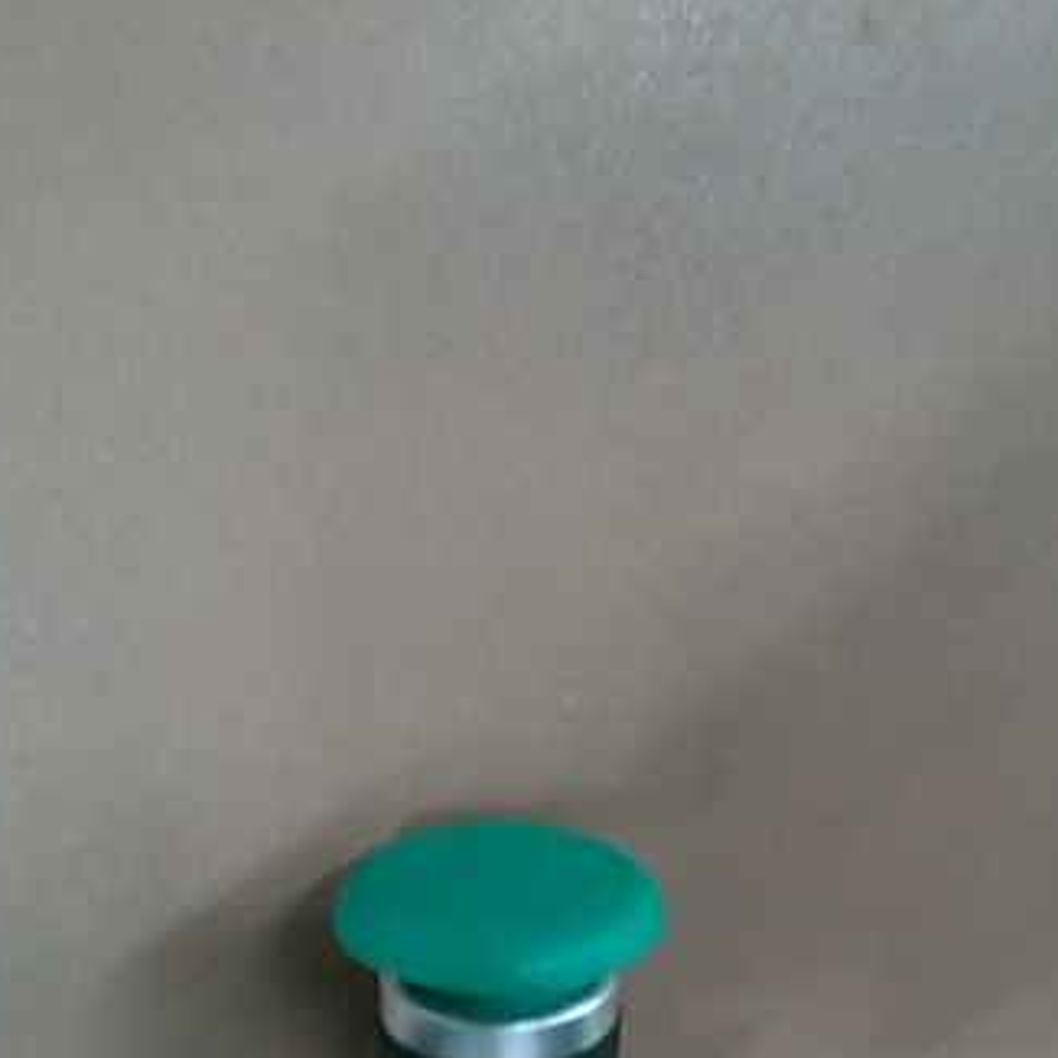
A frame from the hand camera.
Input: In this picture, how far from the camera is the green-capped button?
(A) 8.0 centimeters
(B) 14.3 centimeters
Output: (B)
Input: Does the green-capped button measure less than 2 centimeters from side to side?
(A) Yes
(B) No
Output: (B)
